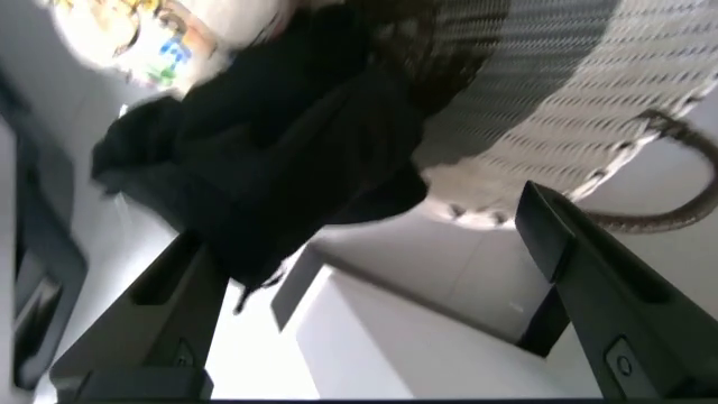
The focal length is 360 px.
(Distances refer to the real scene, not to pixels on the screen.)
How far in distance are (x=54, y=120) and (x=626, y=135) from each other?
0.670 m

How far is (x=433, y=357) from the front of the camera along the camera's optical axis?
0.546m

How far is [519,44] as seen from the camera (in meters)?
0.512

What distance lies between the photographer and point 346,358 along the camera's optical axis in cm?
50.5

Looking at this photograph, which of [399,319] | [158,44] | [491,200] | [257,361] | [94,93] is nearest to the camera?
[158,44]

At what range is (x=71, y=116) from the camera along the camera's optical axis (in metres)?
0.496

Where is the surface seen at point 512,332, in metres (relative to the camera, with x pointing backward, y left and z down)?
(-1.052, -0.455, 0.382)

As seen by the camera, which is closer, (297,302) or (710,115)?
(297,302)

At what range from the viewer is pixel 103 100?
1.657 ft

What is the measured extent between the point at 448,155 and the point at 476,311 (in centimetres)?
67.5

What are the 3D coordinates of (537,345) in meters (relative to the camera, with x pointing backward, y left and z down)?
(-1.014, -0.513, 0.404)

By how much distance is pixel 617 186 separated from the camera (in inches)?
33.37

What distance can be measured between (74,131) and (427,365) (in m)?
0.597

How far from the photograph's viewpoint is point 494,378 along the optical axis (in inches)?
24.18

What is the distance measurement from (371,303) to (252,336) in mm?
263

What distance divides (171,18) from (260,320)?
0.647 meters

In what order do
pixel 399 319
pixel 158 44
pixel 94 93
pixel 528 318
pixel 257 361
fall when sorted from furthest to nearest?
pixel 528 318
pixel 257 361
pixel 399 319
pixel 94 93
pixel 158 44

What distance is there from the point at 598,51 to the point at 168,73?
0.461 metres

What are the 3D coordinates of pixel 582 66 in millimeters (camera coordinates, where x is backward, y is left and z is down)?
(-418, -264, -158)

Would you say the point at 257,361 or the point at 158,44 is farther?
the point at 257,361

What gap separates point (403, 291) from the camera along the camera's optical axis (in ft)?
2.768

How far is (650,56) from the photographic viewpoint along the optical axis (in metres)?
0.363

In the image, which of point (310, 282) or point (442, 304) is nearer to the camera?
point (310, 282)
